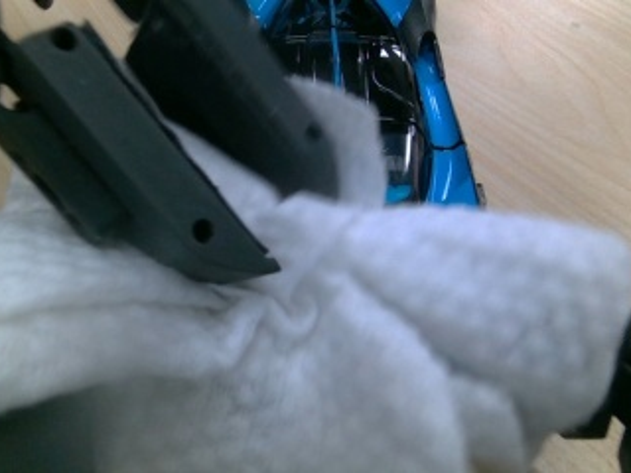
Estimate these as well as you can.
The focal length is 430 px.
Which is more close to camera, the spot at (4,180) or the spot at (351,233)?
The spot at (351,233).

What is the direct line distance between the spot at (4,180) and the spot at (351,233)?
About 11.9 centimeters apart.

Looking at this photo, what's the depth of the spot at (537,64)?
It's 15.5 centimeters away.

